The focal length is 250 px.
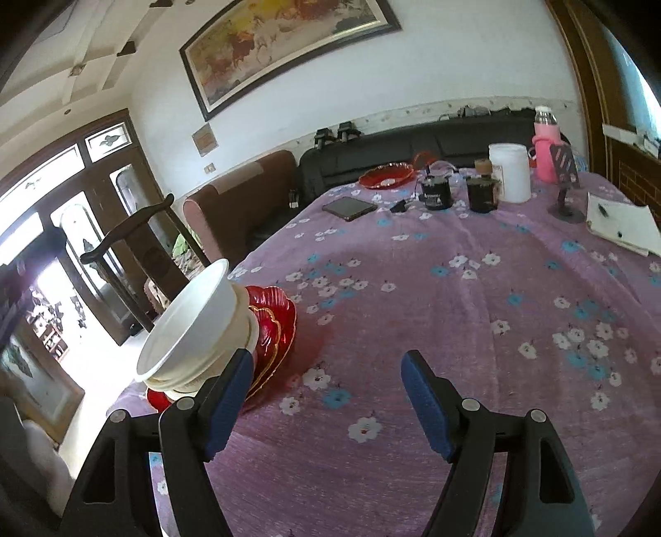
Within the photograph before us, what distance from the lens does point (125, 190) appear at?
2.261 meters

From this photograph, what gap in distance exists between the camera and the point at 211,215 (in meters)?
1.294

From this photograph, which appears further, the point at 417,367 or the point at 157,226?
the point at 157,226

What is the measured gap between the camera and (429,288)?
285mm

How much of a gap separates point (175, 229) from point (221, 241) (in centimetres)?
214.1

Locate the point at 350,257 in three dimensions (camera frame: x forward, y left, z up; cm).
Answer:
(40.4, -3.9, 4.3)

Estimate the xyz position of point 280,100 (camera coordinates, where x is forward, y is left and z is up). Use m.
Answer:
(1.606, 0.364, 1.461)

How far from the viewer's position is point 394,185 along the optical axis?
2.005ft

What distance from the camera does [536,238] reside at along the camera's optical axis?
27.2 cm

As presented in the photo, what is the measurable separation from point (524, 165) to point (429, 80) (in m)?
1.405

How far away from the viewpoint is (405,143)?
132.9 cm

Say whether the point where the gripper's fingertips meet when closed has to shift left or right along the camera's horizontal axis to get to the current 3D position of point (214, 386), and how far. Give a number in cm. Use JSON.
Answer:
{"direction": "left", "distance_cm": 4.3}

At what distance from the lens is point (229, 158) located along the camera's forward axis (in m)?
2.132

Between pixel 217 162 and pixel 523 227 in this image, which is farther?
pixel 217 162

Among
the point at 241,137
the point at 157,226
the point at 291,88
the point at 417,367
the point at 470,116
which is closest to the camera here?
the point at 417,367

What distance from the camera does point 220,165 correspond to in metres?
2.227

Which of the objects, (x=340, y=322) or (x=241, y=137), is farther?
(x=241, y=137)

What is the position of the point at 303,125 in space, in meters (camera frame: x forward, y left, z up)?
(1.693, 0.177, 1.244)

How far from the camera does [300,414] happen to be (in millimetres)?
206

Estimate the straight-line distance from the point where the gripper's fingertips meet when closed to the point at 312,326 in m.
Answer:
0.173

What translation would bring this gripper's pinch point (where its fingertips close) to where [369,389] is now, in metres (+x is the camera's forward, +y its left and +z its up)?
(0.078, -0.036, -0.055)

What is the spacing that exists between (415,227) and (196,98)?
104.33 inches

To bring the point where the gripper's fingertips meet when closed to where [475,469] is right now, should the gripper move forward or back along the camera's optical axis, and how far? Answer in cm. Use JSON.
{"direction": "back", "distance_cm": 8.6}

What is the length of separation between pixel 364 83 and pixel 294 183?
92.4 centimetres

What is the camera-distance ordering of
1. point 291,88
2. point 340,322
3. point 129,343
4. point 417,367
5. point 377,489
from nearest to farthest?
point 417,367
point 377,489
point 340,322
point 291,88
point 129,343

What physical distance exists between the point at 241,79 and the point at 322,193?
1.319 m

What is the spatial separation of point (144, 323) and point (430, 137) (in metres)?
1.677
